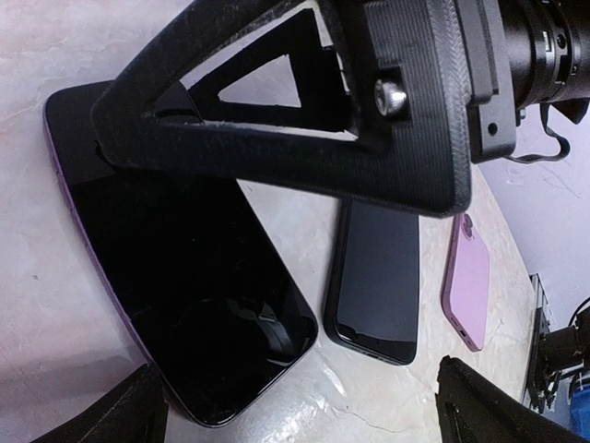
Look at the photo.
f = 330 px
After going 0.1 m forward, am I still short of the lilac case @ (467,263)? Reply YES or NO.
YES.

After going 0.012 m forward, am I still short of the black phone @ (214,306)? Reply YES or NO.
YES.

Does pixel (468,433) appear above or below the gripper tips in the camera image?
Pixel (468,433) appears below the gripper tips in the camera image.

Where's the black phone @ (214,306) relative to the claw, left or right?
For the black phone @ (214,306), it's left.

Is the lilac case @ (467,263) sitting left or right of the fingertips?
From what I can see, right.

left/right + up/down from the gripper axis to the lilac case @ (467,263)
Go 0.163 m to the right and 0.071 m down.

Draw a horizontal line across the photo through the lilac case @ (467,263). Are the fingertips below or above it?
The fingertips appear below the lilac case @ (467,263) in the photo.

